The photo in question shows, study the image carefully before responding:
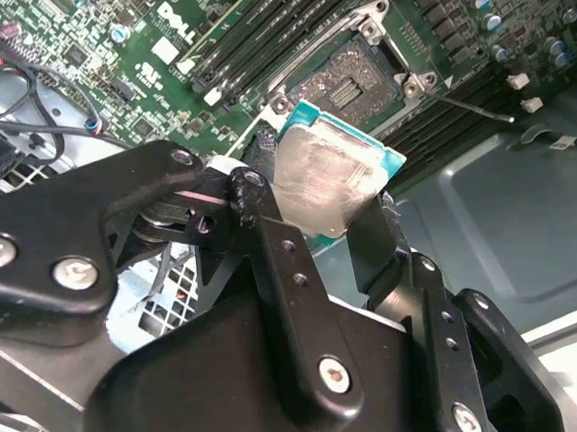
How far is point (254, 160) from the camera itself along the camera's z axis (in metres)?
0.139

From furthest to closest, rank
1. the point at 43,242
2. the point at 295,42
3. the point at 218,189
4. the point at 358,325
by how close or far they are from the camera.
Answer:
the point at 295,42
the point at 218,189
the point at 358,325
the point at 43,242

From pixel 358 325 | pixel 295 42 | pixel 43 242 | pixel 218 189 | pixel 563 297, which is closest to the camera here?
pixel 43 242

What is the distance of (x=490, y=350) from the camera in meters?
0.101

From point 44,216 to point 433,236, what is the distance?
229 millimetres

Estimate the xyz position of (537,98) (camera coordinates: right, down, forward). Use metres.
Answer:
(0.155, -0.073, 0.237)

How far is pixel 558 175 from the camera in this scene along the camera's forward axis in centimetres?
21.9

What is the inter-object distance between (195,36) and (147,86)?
4.7cm

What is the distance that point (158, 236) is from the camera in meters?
0.101

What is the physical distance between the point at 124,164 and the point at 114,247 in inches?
0.76

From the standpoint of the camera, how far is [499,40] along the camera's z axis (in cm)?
23.2

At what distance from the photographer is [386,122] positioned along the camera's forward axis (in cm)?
26.5

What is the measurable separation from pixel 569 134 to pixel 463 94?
0.217 feet

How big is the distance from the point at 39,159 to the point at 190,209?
0.829 feet

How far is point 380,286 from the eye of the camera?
0.123m

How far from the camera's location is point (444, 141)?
273mm

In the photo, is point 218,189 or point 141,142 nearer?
point 218,189

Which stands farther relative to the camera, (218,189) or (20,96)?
(20,96)

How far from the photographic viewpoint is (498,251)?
0.214 meters

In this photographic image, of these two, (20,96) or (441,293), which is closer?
(441,293)

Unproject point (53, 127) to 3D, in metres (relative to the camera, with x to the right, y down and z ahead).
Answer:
(-0.155, -0.059, 0.258)

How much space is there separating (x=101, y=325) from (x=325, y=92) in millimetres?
219

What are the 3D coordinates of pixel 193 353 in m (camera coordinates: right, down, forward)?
(-0.015, 0.022, 0.063)
